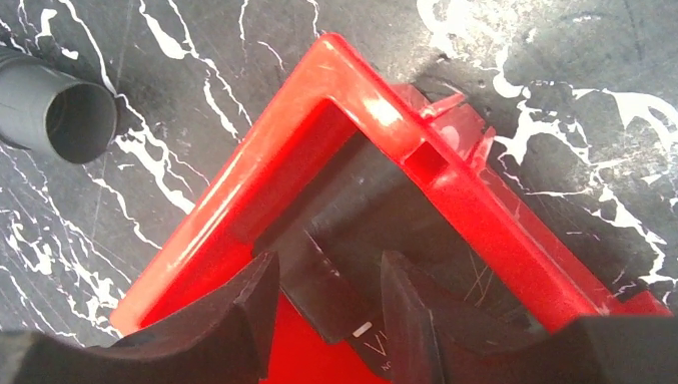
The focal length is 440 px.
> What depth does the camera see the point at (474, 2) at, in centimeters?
14.9 centimeters
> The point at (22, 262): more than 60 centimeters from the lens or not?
no
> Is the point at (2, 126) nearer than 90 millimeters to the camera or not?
no
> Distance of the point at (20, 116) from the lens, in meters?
0.187 meters
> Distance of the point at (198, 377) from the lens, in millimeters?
61 millimeters
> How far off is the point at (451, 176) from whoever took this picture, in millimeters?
96 millimeters
